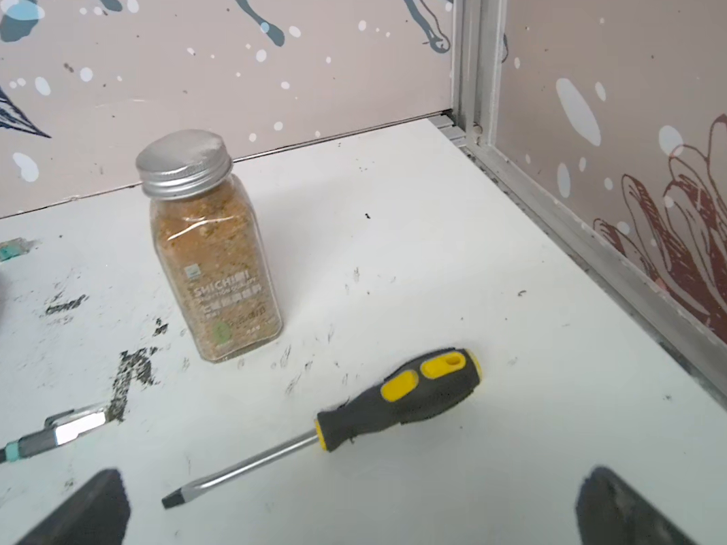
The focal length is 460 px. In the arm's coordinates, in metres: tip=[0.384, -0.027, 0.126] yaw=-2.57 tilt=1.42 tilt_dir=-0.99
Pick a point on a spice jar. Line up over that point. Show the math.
Spice jar: at (216, 251)
Spot straight below the gripper: below the picture
Error right in the picture ≈ -0.070 m
Error up in the picture ≈ 0.132 m
Picture right, in the arm's axes = (cos(yaw), sin(yaw)) = (cos(-2.57), sin(-2.57)) = (-0.841, -0.541)
Picture up, in the arm's axes = (-sin(yaw), cos(yaw)) = (0.541, -0.841)
Move = error right * picture right + error up * picture up = -0.070 * (-0.841, -0.541) + 0.132 * (0.541, -0.841) = (0.130, -0.073) m
New position = tip + move = (0.384, -0.027) + (0.130, -0.073) = (0.514, -0.100) m
Length of the move = sqrt(0.130^2 + (-0.073)^2) = 0.149 m
Lined up before moving (within 0.02 m)? 0.149 >= 0.02, so no
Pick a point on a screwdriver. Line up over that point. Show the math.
Screwdriver: at (339, 428)
Spot straight below the gripper: below the picture
Error right in the picture ≈ -0.013 m
Error up in the picture ≈ 0.075 m
Picture right, in the arm's axes = (cos(yaw), sin(yaw)) = (cos(-2.57), sin(-2.57)) = (-0.841, -0.541)
Picture up, in the arm's axes = (-sin(yaw), cos(yaw)) = (0.541, -0.841)
Move = error right * picture right + error up * picture up = -0.013 * (-0.841, -0.541) + 0.075 * (0.541, -0.841) = (0.052, -0.056) m
New position = tip + move = (0.384, -0.027) + (0.052, -0.056) = (0.436, -0.083) m
Length of the move = sqrt(0.052^2 + (-0.056)^2) = 0.076 m
Lined up before moving (within 0.02 m)? 0.076 >= 0.02, so no
